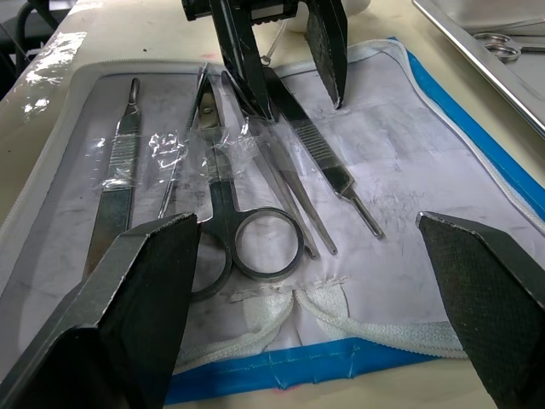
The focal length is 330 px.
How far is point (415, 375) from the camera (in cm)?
8.0
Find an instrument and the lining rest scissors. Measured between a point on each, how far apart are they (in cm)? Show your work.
Instrument: at (112, 221), depth ≈ 10.4 cm
Lining rest scissors: at (226, 225), depth ≈ 10.5 cm
Gap across the image ≈ 3.6 cm
Depth gap = 10.5 - 10.4 = 0.1 cm
Straight-line distance = √(gap across the image² + depth gap²) = √(3.6² + 0.1²) = 3.6 cm
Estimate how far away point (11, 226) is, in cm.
9.8
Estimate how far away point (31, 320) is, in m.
0.084
